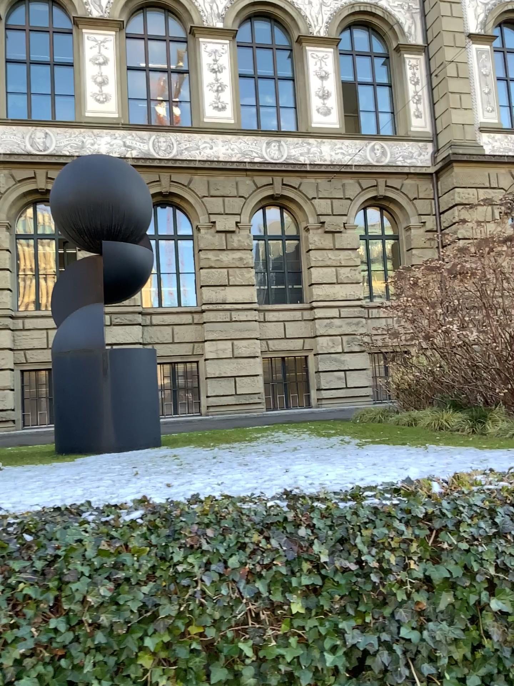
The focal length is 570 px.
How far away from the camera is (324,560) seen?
7.01ft

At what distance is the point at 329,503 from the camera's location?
2408 mm

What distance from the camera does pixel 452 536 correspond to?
2.34 m

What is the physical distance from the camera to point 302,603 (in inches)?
82.0

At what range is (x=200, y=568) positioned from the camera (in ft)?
6.79

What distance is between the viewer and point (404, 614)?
2141 mm

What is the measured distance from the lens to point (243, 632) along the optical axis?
2045 millimetres

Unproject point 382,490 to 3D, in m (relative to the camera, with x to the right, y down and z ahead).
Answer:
(0.59, 0.72, 2.65)

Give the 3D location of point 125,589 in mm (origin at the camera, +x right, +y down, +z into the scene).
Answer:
(-453, 884, 1979)

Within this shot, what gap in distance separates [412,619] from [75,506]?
1.45 meters

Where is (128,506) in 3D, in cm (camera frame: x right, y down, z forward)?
(-55, 73, 244)

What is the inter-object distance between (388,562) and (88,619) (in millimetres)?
1128

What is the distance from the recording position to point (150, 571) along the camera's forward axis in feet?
6.65

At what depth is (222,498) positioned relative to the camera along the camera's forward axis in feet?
8.32

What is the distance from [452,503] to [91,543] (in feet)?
4.97
